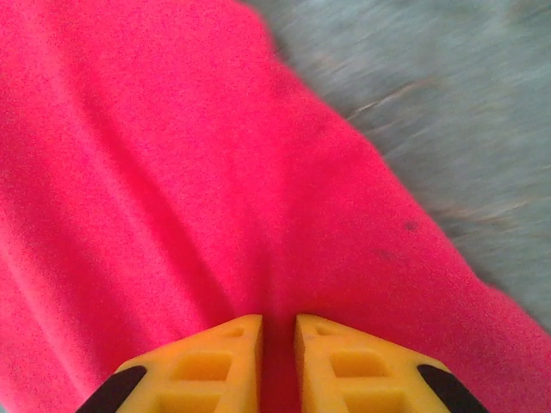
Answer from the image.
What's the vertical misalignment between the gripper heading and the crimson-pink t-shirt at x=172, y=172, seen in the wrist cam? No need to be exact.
Approximately 40 millimeters up.
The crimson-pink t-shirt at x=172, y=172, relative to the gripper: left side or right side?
Left, no doubt.
